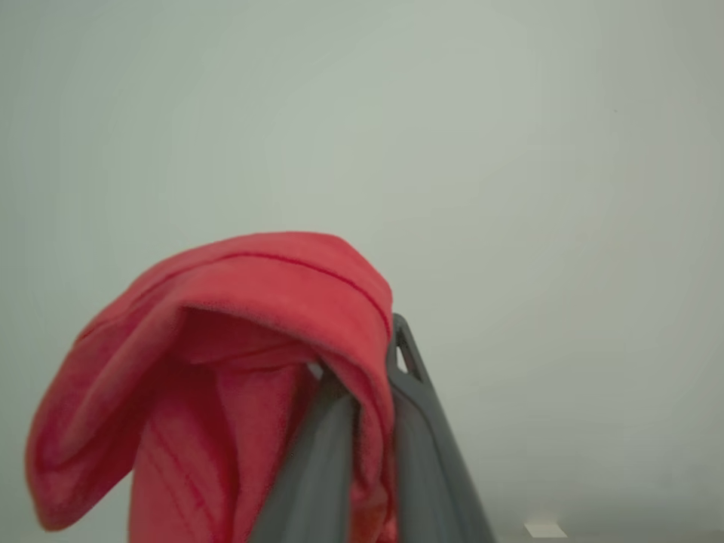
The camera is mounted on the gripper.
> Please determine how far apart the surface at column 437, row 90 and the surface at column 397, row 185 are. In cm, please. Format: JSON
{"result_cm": 14.2}
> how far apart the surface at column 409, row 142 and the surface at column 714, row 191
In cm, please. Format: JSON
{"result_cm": 52.9}
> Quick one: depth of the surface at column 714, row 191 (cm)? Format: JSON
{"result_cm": 57.7}
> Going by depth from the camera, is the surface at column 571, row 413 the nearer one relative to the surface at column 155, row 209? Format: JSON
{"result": false}
